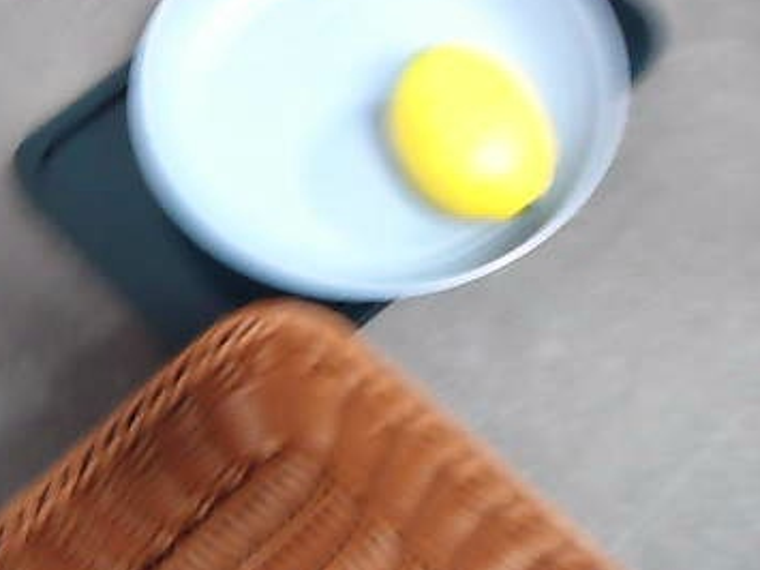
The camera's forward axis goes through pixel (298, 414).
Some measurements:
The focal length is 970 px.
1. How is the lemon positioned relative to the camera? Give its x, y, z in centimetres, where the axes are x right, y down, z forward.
(6.5, -10.8, 37.3)
